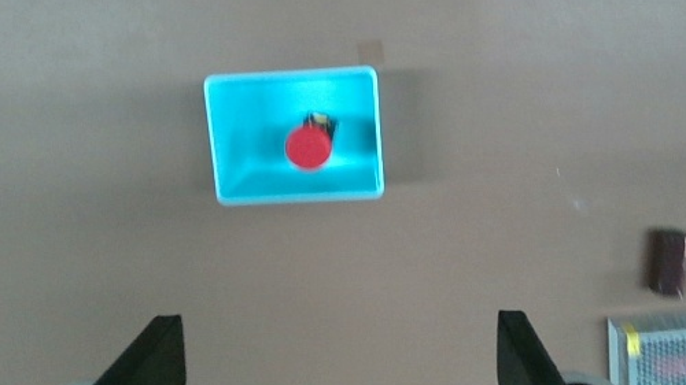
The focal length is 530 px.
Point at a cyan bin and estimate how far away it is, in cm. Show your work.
Location: (294, 191)
Opposite edges: (210, 142), (380, 132)
Span in the image = sqrt((380 - 210)**2 + (142 - 132)**2) = 170 px
True span ~ 15.8 cm
Depth = focal length * true span / span in the image = 530 * 15.8 / 170 = 49.3 cm
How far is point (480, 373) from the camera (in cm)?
55.2
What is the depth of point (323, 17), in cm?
49.8
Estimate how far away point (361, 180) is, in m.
0.483
